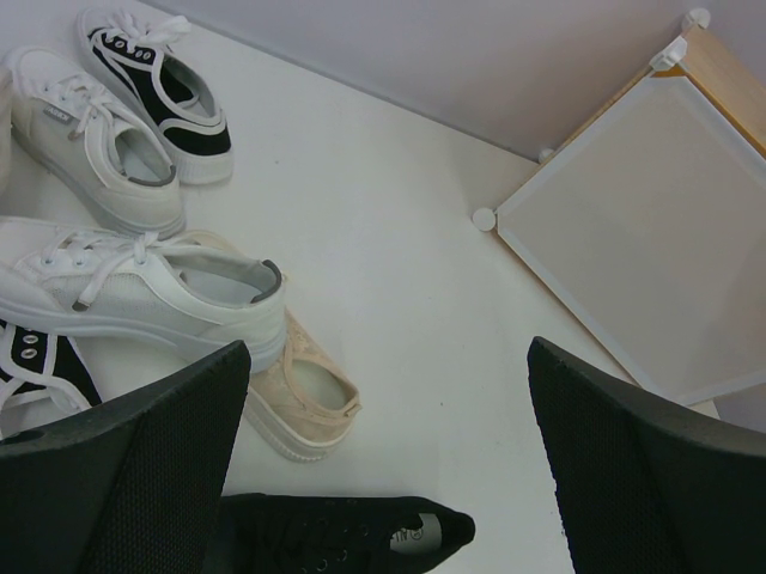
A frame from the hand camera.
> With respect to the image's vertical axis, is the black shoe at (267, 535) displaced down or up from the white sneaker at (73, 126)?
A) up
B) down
B) down
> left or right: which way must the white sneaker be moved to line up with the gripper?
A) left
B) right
B) right
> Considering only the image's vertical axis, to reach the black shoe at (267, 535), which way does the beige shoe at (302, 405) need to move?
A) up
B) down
B) down
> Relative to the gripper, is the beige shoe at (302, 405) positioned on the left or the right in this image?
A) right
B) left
B) left
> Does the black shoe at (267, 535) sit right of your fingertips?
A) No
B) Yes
A) No
